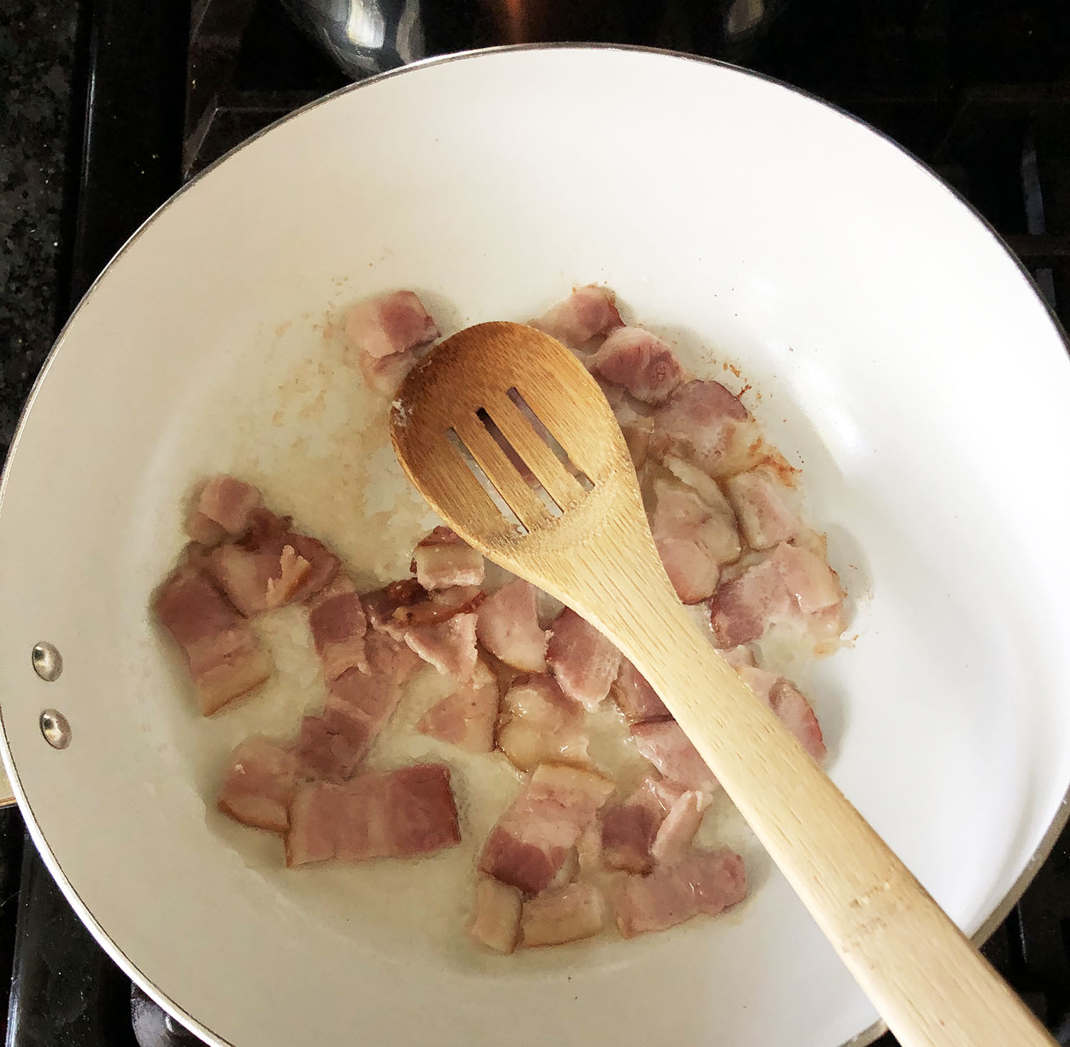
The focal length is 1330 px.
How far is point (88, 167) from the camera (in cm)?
39.5
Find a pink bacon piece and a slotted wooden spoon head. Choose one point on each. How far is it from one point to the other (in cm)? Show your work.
Pink bacon piece: at (374, 817), depth ≈ 35.8 cm
Slotted wooden spoon head: at (500, 401), depth ≈ 37.5 cm
Offset across the image ≈ 11.9 cm
Depth offset = 37.5 - 35.8 = 1.7 cm
Straight-line distance = √(offset across the image² + depth offset²) = √(11.9² + 1.7²) = 12.0 cm
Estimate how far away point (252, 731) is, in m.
0.375
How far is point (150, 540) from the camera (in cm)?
37.4
